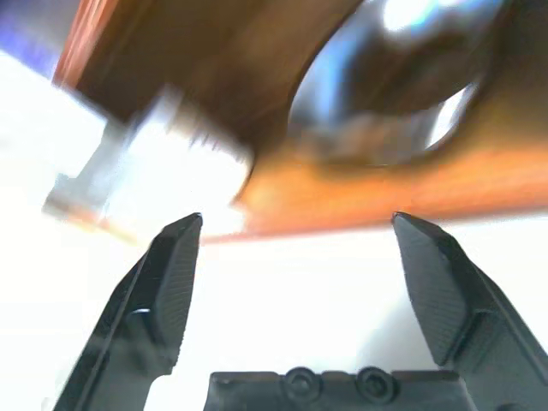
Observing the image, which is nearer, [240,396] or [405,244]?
[240,396]

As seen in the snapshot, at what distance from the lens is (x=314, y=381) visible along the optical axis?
0.063 meters

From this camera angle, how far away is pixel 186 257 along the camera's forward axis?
89 millimetres

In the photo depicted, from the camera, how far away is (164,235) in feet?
0.289

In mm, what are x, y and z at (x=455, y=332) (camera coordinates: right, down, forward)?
(41, 28, 73)

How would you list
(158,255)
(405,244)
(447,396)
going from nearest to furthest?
1. (447,396)
2. (158,255)
3. (405,244)

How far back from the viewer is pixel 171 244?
3.26 inches

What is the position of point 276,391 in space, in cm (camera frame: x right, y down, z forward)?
(0.1, 3.5, 6.2)

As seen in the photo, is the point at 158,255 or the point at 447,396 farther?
the point at 158,255

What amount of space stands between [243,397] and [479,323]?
50 mm

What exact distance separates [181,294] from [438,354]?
0.064 metres

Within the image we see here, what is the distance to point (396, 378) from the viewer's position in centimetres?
6.3

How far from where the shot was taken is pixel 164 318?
0.238ft

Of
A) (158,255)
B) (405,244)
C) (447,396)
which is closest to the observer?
(447,396)

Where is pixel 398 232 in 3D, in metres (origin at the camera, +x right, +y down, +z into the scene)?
(0.041, 0.009, 0.107)

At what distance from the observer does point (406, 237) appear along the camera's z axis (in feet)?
0.331

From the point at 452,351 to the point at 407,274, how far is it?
28 millimetres

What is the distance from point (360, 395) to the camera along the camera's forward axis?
61 millimetres

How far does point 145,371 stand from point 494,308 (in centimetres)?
7.4

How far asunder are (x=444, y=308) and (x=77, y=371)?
0.078m

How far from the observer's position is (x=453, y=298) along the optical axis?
0.244 ft
